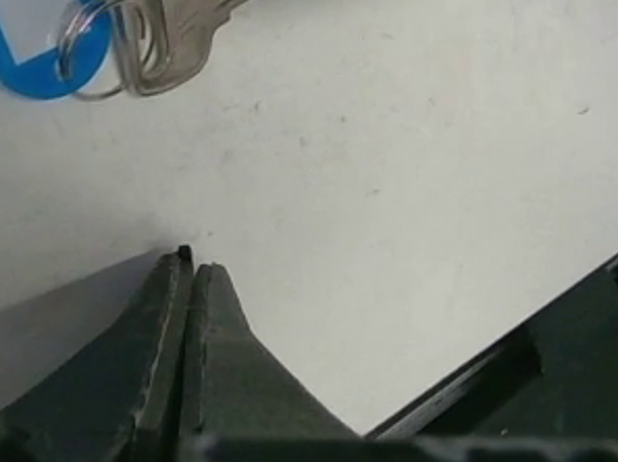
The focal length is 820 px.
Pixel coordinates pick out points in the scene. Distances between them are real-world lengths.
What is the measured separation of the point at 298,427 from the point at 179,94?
8.2 centimetres

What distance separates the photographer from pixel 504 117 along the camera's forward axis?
0.223 meters

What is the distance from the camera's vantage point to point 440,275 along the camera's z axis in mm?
215

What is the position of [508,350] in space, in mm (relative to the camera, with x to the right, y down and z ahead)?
(61, 37, 264)

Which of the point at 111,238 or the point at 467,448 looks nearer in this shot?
the point at 467,448

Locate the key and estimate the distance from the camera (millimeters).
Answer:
[177,23], 139 millimeters

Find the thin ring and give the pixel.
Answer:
(90, 53)

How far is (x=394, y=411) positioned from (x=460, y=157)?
6.6 cm

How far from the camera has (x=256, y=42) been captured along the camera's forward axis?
155mm

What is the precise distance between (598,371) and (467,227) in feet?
0.362

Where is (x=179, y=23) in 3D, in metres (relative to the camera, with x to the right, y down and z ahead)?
(-0.022, -0.036, 0.139)

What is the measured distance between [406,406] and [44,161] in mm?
127

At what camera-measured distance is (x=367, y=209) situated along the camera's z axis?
189mm

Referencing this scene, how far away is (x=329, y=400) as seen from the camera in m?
0.192

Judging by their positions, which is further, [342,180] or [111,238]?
[342,180]

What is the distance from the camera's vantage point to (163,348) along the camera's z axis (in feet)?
0.327

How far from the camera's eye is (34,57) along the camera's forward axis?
0.121 metres

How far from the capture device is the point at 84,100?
13.0 cm

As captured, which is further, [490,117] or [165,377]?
[490,117]
